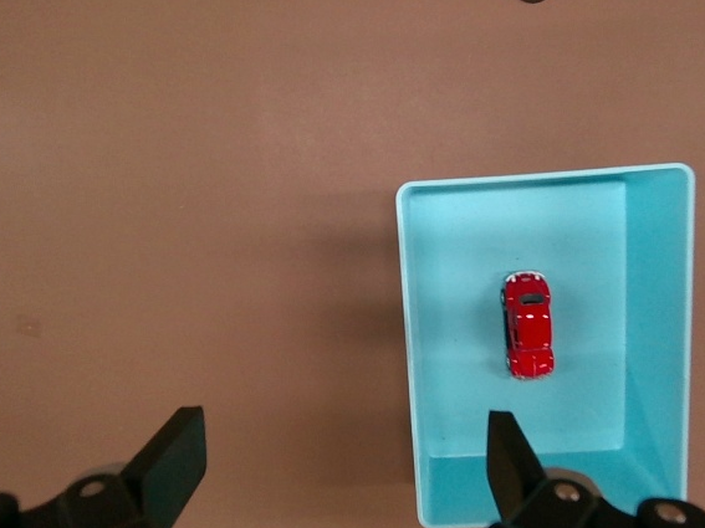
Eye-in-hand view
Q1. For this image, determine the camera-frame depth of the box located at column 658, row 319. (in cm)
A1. about 44.0 centimeters

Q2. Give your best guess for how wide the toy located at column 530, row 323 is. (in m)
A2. about 0.043 meters

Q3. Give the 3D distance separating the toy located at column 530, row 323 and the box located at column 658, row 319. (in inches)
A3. about 4.5 inches

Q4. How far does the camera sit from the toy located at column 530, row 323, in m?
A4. about 0.468 meters

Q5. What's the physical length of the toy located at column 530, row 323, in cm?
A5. about 10.8 centimeters

